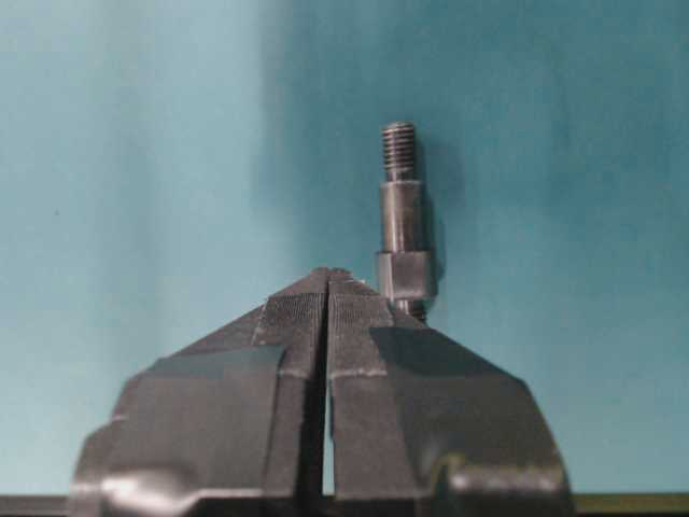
camera depth of pixel [571, 345]: 0.24 m.
line length pixel [571, 345] to pixel [296, 209]: 0.10 m.
3D dist pixel [520, 270] to pixel [452, 274]: 0.02 m.
pixel [146, 318] z distance from camera: 0.24 m.
estimated depth of pixel [520, 270]: 0.23 m.
pixel [296, 209] camera depth: 0.23 m.
pixel [145, 219] depth: 0.23 m.
